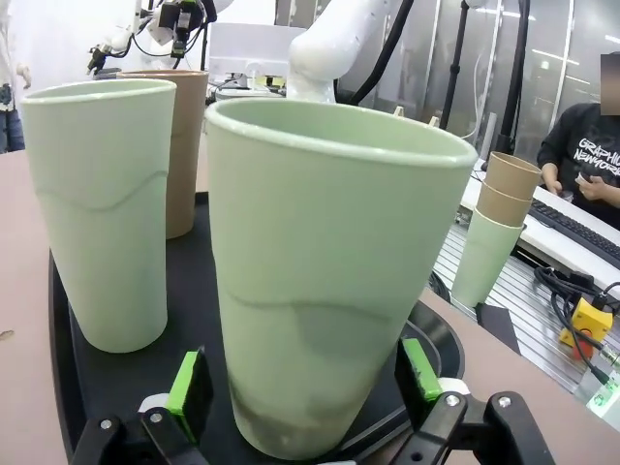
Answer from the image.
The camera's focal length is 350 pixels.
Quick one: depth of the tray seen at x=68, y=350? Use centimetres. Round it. around 18 centimetres
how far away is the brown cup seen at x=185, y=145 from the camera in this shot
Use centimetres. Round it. around 29 centimetres
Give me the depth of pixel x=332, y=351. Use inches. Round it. around 4 inches
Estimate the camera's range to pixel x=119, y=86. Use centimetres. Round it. around 18 centimetres
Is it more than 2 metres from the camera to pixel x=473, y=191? no
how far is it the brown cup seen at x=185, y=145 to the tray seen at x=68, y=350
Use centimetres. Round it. around 19 centimetres
